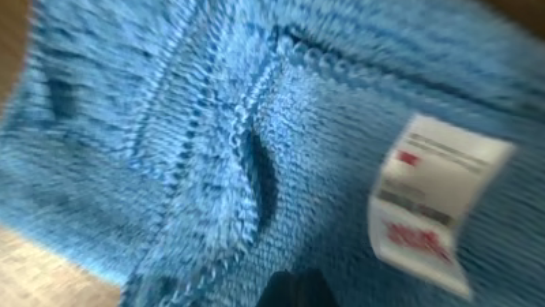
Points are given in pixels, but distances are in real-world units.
Q: What's the length of the vector from point 119,251 to point 402,246? No need to be exact.
A: around 7 cm
Q: Not the pixel distance, the real one: how far is point 349,83 from point 119,193? No need to be exact.
A: around 7 cm
Q: How much distance separates the camera from point 470,250? No need to be exact.
A: around 11 cm
Q: please estimate depth for point 402,246
No need to be exact.
A: around 11 cm
Q: Point 119,251 and point 284,25: which of them is farther from the lens?
A: point 119,251
Q: Depth reading at point 119,193? No need to be exact.
A: around 12 cm
Q: Depth estimate for point 349,83, please. No need to be exact.
A: around 10 cm
